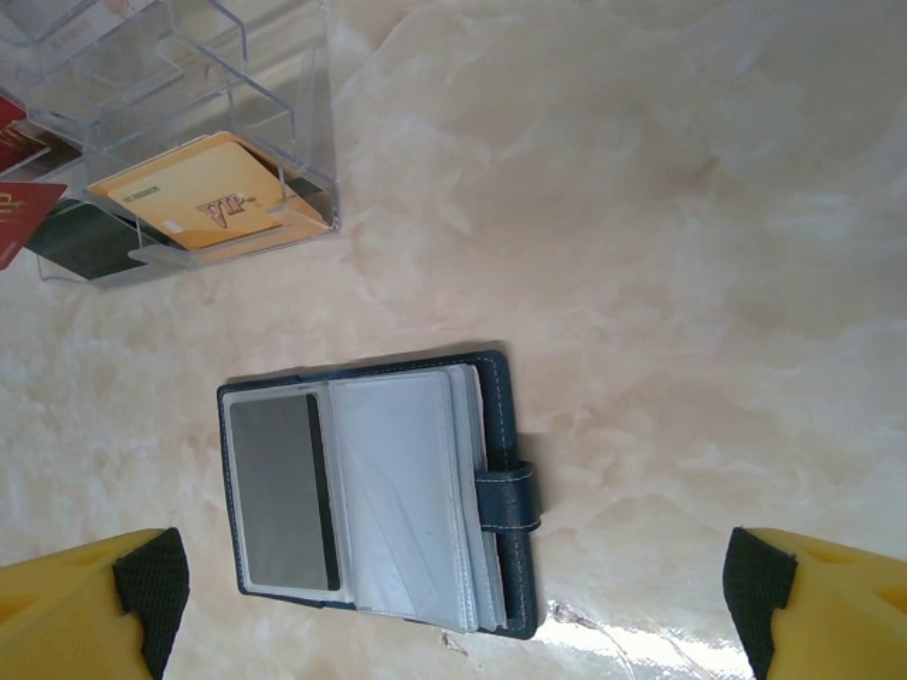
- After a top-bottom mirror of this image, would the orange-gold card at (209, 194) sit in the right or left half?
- left
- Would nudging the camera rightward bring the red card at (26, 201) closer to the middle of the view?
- no
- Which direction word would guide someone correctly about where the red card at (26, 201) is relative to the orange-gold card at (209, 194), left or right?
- left
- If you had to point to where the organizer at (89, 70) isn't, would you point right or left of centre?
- right
